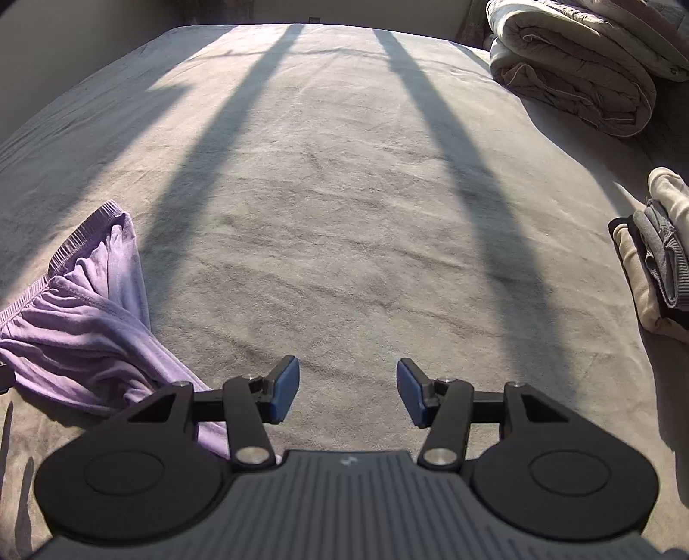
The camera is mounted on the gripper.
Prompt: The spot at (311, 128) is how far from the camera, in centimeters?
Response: 39.7 cm

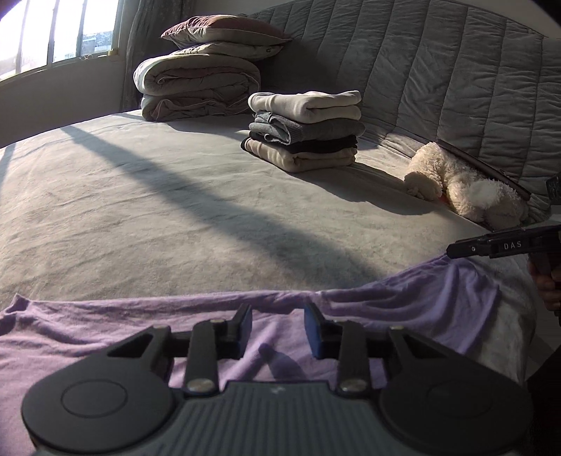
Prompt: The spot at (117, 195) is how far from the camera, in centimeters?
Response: 32.9 cm

